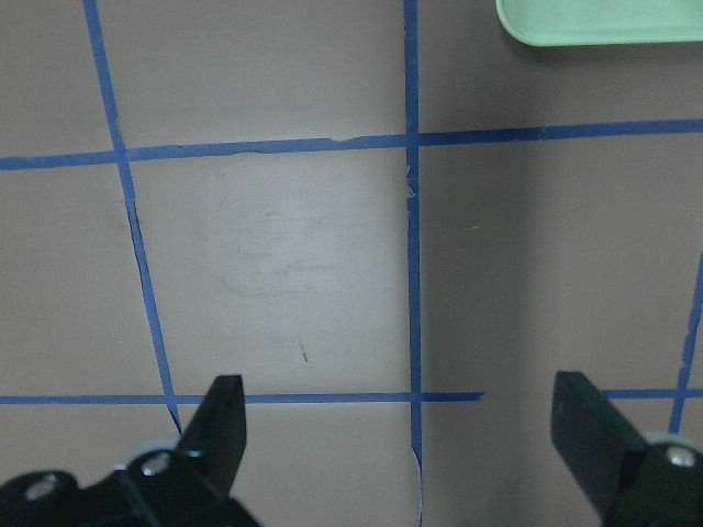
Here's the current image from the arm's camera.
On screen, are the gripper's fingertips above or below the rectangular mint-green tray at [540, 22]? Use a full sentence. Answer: In the picture, the gripper's fingertips are below the rectangular mint-green tray at [540, 22].
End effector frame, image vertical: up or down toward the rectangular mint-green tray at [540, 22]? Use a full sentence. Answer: From the wrist cam's viewpoint, getting the tool on the rectangular mint-green tray means going up.
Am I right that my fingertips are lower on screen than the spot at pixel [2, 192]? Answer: Yes.
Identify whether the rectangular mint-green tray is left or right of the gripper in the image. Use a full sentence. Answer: In the photo, the rectangular mint-green tray is found to the right of the gripper.
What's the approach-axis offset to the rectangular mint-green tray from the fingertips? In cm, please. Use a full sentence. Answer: Measured along the approach axis, the fingertips are short of the rectangular mint-green tray by 25.2cm.
